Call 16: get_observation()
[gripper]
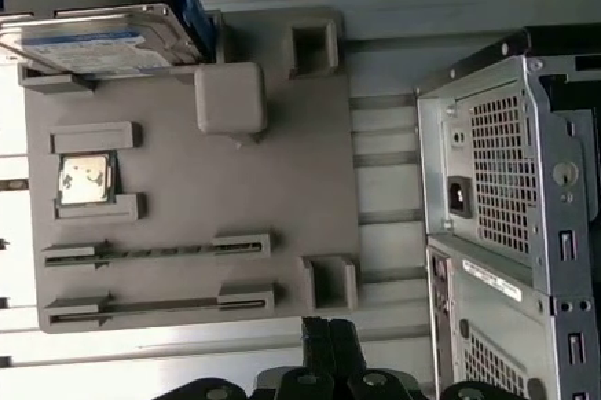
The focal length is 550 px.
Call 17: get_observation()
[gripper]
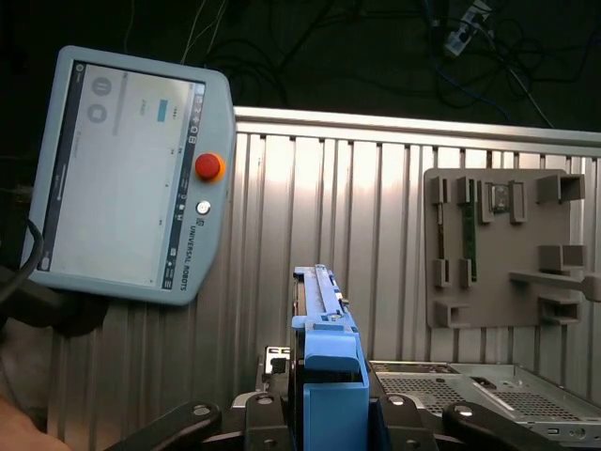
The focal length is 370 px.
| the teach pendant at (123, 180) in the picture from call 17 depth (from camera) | 17.9 inches |
